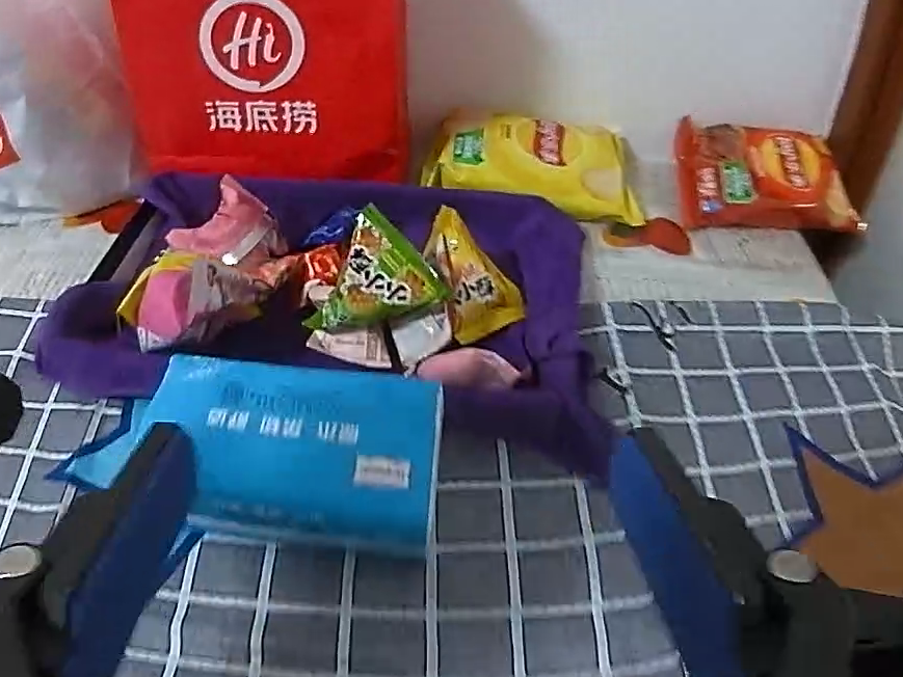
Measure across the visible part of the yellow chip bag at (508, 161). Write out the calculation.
True size ≈ 17.0 cm
Edge pixels: (432, 150), (623, 178)
Size in the image = √((623 - 432)² + (178 - 150)²) = 193 px
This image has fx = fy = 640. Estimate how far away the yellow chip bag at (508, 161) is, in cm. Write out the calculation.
Distance from the camera = focal length · true size / size in the image = 640 · 17.0 / 193 = 56.4 cm
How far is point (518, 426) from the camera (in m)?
0.357
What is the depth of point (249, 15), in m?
0.443
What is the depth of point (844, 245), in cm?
60.6
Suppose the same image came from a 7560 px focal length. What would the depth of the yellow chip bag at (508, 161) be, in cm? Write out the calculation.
Distance from the camera = focal length · true size / size in the image = 7560 · 17.0 / 193 = 665.9 cm
